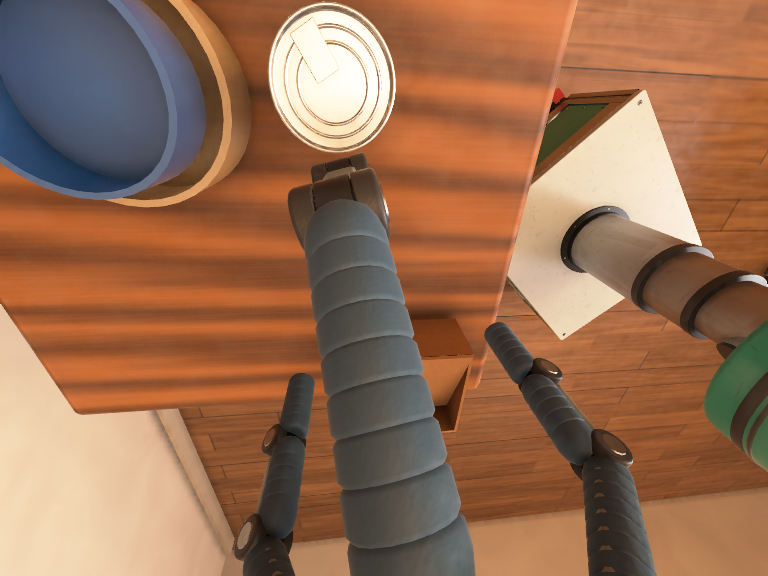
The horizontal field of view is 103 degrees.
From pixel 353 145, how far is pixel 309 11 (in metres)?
0.063

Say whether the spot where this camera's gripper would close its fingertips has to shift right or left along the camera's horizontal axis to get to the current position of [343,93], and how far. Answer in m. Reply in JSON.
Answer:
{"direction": "left", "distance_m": 0.023}

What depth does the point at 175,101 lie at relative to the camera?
6.37 inches

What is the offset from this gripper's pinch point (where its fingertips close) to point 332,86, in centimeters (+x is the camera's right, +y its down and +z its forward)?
(-2.9, -12.2, -0.6)

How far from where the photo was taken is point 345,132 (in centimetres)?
18.1

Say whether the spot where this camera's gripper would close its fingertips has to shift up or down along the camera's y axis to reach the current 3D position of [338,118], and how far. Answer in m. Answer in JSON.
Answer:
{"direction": "up", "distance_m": 0.109}

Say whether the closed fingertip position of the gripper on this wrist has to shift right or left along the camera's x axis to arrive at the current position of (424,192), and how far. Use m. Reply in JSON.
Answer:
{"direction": "right", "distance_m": 0.037}

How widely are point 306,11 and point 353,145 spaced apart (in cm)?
6.3

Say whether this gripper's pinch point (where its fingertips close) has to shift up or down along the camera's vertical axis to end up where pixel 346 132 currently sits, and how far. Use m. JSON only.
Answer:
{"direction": "up", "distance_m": 0.103}

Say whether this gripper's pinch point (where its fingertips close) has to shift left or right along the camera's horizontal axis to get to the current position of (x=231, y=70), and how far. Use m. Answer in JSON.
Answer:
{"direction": "left", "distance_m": 0.102}

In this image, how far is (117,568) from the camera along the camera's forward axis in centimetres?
109.6

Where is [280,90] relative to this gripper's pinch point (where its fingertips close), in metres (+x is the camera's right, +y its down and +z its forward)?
(-0.057, -0.119, -0.008)

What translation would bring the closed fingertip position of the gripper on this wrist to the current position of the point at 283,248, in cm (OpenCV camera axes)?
(-9.8, -5.1, 12.5)

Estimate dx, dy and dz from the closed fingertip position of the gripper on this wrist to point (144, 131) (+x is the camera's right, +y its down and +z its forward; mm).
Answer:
(-152, -111, 21)

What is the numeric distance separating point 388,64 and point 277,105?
2.51 inches

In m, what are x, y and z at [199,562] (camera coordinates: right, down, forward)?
(-0.996, 1.481, 1.671)

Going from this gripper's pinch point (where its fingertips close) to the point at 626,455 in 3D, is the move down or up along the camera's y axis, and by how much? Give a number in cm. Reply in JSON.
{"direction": "down", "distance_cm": 5.0}

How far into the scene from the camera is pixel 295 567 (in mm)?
2070

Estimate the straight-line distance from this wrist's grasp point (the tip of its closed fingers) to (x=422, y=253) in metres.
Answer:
0.157

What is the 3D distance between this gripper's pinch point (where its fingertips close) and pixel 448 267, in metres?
0.174
